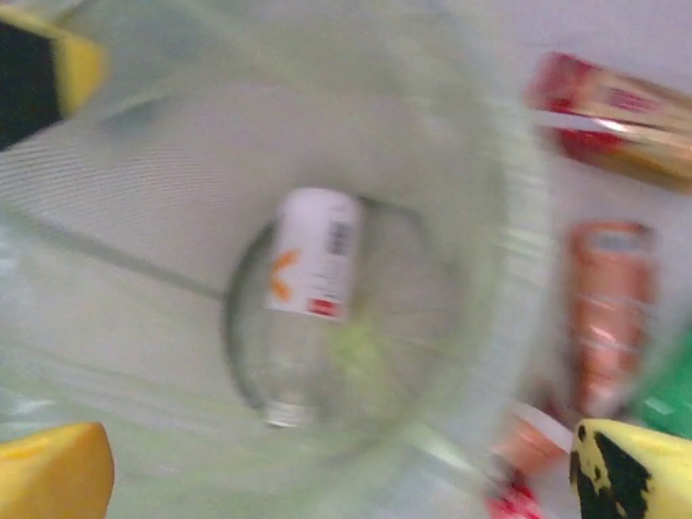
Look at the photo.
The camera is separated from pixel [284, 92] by 0.34 metres.
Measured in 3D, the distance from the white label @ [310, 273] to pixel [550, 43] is 0.30 metres.
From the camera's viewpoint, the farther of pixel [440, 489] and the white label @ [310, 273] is the white label @ [310, 273].
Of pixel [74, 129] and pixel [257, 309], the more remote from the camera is pixel [257, 309].
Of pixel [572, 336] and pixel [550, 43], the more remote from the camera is pixel [550, 43].
